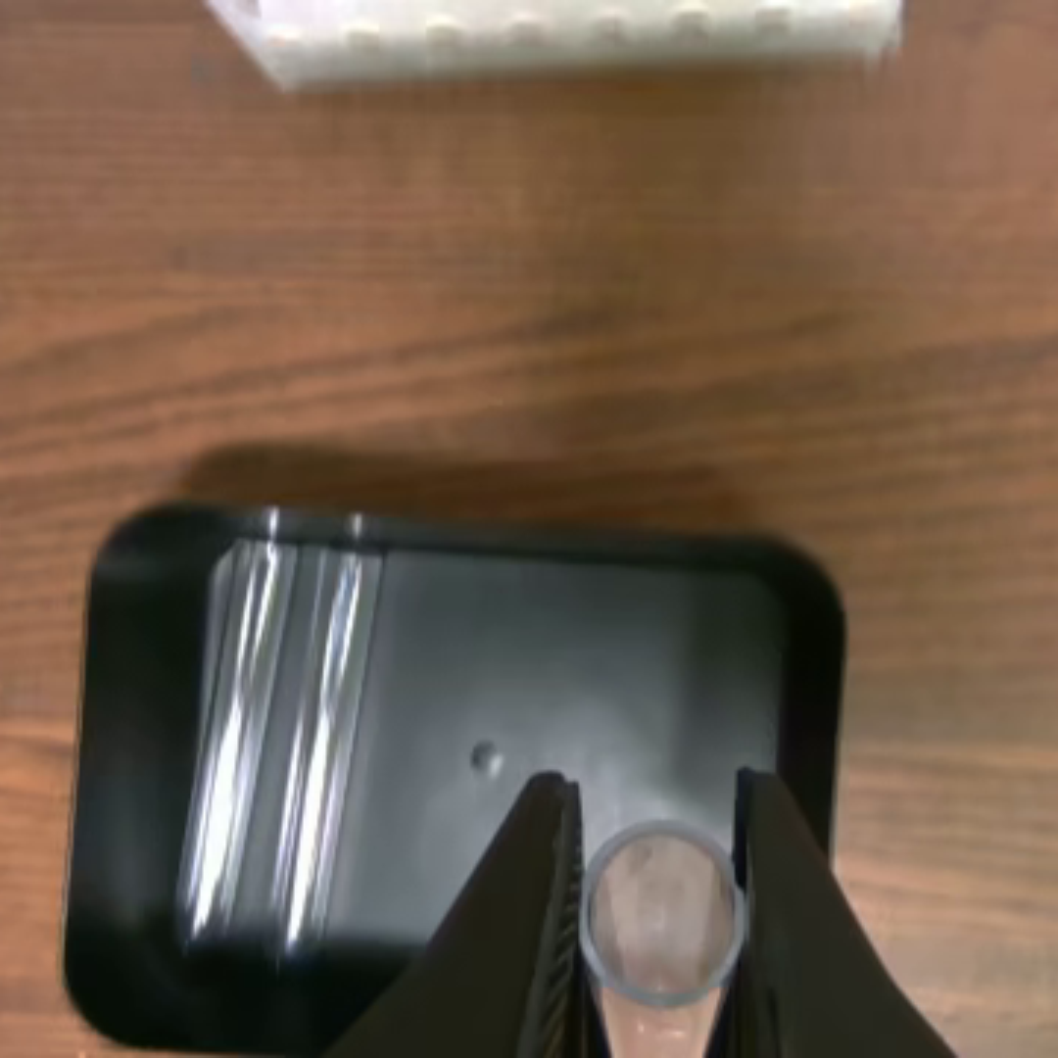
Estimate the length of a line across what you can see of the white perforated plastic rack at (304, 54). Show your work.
True size ≈ 18.3 cm
Edge pixels: (242, 44), (894, 44)
Apparent size = 894 − 242 = 652 px
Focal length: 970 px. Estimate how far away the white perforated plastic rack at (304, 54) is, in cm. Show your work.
Distance = focal length × true size ÷ apparent size = 970 × 18.3 ÷ 652 = 27.2 cm
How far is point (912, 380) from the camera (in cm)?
27.2
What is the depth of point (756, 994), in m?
0.062
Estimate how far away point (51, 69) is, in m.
0.282
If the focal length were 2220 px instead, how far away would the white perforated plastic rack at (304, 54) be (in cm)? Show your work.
Distance = focal length × true size ÷ apparent size = 2220 × 18.3 ÷ 652 = 62.3 cm
